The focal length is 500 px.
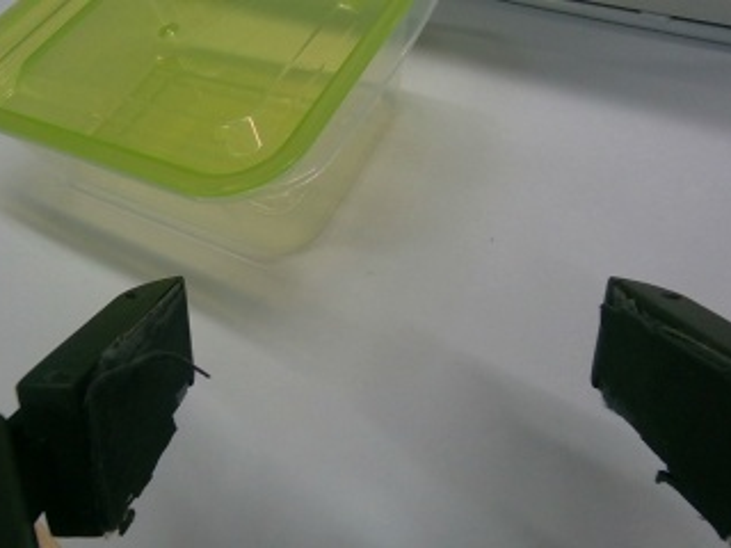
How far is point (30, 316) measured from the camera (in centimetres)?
17.1

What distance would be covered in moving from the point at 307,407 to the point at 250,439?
18 mm

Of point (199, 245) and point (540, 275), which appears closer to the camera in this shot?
point (540, 275)

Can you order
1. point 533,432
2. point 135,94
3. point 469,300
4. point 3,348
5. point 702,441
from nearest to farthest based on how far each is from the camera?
point 702,441
point 533,432
point 469,300
point 3,348
point 135,94

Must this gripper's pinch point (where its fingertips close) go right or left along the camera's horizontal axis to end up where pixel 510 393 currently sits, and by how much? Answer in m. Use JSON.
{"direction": "right", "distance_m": 0.033}

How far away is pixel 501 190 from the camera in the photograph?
0.537ft

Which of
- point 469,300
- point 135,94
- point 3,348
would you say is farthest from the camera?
point 135,94

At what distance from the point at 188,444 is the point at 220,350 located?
0.028 m

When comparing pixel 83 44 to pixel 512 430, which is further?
pixel 83 44

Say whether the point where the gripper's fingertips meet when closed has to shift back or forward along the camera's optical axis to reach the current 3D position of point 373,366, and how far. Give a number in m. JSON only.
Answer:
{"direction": "forward", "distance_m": 0.029}

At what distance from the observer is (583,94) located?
0.584ft

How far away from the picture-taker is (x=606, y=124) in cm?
17.0

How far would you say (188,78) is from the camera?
0.220 meters

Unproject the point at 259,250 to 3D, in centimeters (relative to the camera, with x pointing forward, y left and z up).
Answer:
(16.8, 3.6, 0.8)

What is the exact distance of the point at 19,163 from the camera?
21.3 centimetres

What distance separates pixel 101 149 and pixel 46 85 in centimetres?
7.4

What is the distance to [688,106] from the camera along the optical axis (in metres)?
0.168

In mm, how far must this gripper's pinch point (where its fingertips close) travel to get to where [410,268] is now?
44

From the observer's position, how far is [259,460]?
0.134 metres

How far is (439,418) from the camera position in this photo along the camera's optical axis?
13.1 centimetres

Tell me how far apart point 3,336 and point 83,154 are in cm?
8.1

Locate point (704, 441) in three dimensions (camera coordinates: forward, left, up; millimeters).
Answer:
(70, -47, -23)

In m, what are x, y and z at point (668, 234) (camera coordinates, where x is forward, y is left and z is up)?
(0.146, -0.088, 0.012)

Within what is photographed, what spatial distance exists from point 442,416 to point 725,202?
0.346ft

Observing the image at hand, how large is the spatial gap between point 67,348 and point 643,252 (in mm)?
145

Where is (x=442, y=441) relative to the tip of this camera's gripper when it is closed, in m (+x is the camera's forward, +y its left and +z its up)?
(0.016, -0.015, -0.037)

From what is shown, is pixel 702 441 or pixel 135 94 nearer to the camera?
pixel 702 441
